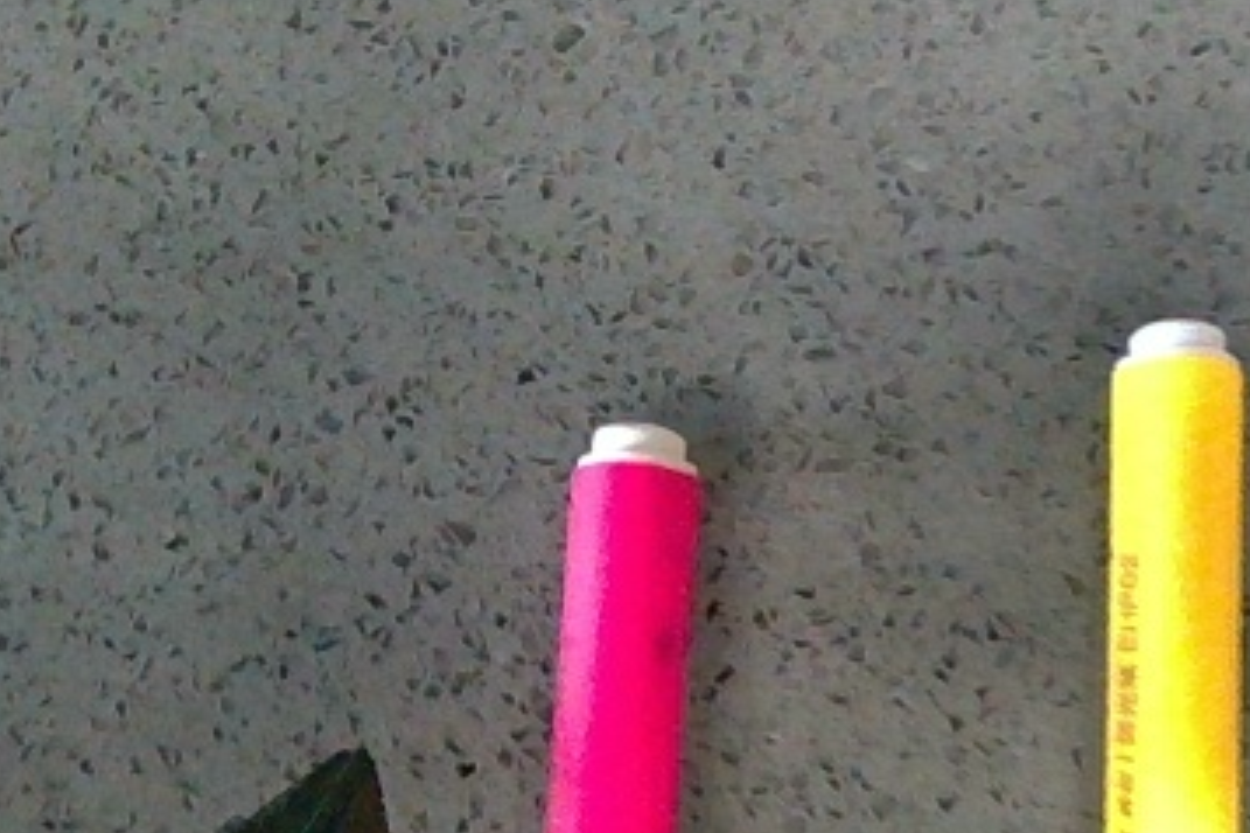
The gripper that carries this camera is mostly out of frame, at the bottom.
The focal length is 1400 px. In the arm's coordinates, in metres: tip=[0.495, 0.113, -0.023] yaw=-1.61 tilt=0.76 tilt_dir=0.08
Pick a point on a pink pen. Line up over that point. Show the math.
Pink pen: at (635, 495)
Where the gripper would land: (947, 806)
Gap right in the image ~ -0.035 m
Gap up in the image ~ 0.034 m
Image right, in the arm's axes = (cos(yaw), sin(yaw)) = (cos(-1.61), sin(-1.61)) = (-0.039, -0.999)
Image up, in the arm's axes = (-sin(yaw), cos(yaw)) = (0.999, -0.039)
Move = gap right * image right + gap up * image up = -0.035 * (-0.039, -0.999) + 0.034 * (0.999, -0.039) = (0.035, 0.034) m
Target = tip + move = (0.495, 0.113) + (0.035, 0.034) = (0.530, 0.147) m
Distance to move = sqrt(0.035**2 + 0.034**2) = 0.049 m
Lined up before the move (within 0.02 m)? 0.049 >= 0.02, so no
